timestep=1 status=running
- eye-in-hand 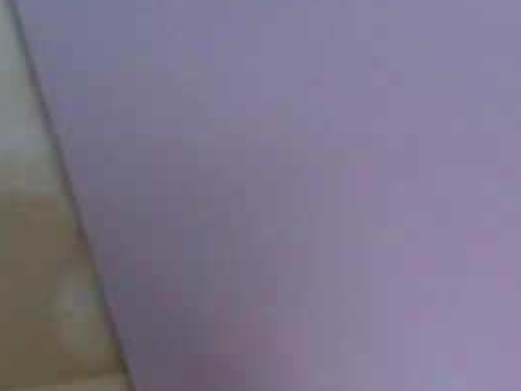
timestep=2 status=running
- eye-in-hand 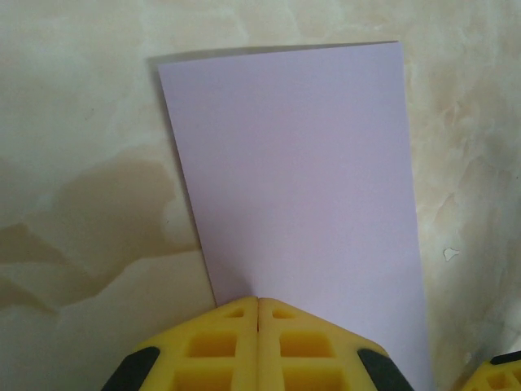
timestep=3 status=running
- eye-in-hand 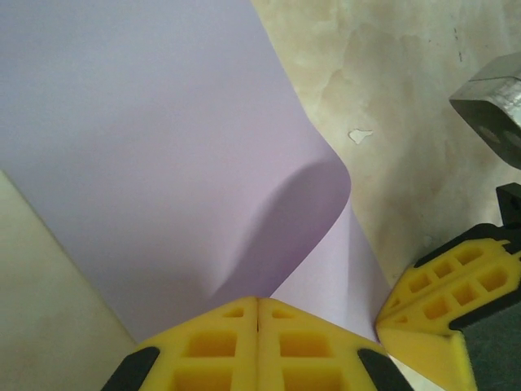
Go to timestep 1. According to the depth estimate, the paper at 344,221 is 113 mm from the camera.
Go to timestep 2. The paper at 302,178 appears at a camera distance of 102 mm.
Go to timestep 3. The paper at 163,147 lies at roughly 101 mm from the camera.
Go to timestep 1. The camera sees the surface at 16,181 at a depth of 93 mm.
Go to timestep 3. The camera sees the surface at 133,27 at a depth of 98 mm.
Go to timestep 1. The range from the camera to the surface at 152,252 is 100 mm.
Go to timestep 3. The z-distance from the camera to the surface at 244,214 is 115 mm.
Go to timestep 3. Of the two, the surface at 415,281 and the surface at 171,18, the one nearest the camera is the surface at 171,18.
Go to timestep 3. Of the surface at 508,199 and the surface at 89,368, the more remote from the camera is the surface at 508,199.
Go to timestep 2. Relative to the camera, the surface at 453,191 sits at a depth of 156 mm.
